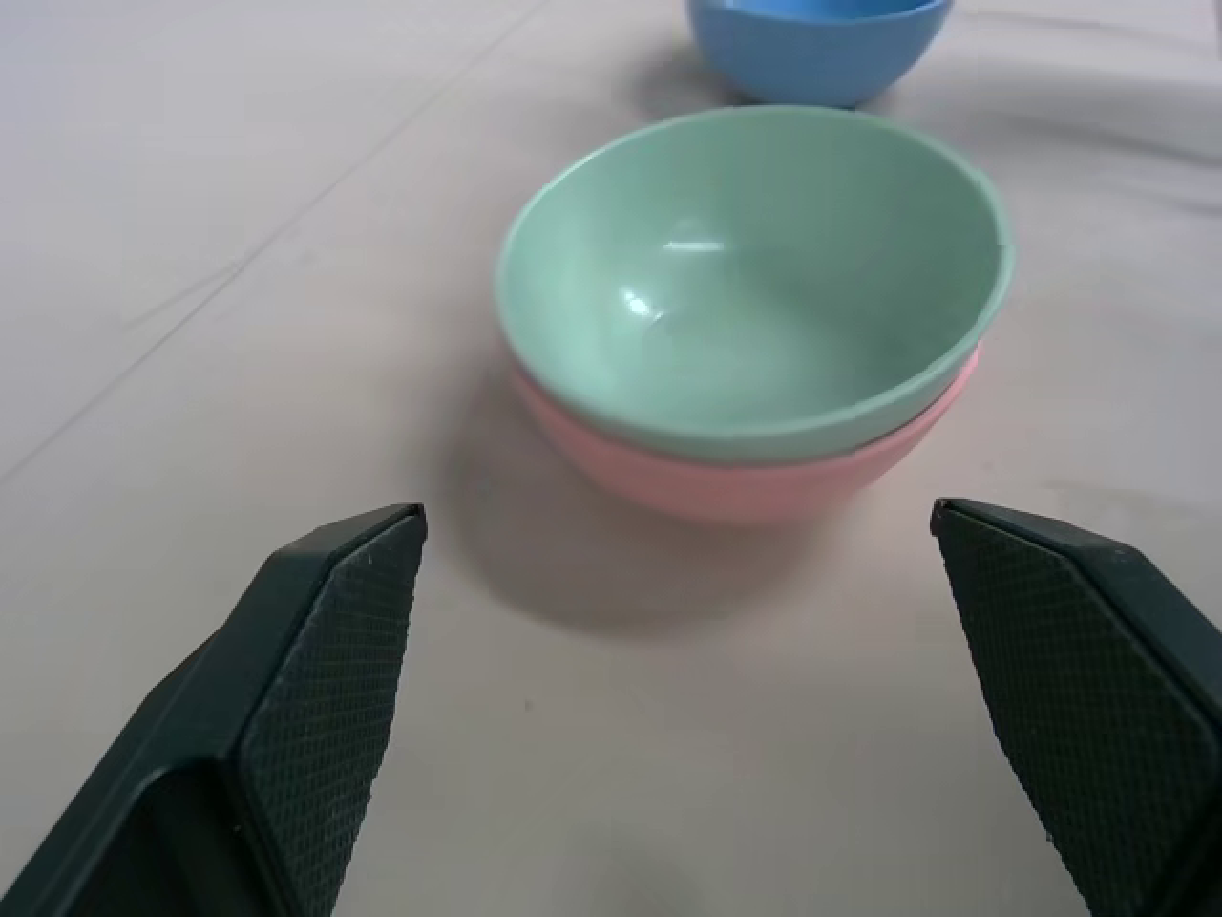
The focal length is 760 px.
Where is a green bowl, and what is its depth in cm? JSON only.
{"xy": [749, 285], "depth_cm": 26.7}
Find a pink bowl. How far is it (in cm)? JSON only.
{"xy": [739, 495], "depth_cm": 18.4}
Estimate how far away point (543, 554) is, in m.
0.217
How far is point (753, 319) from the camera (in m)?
0.261
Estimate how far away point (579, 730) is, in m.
0.185
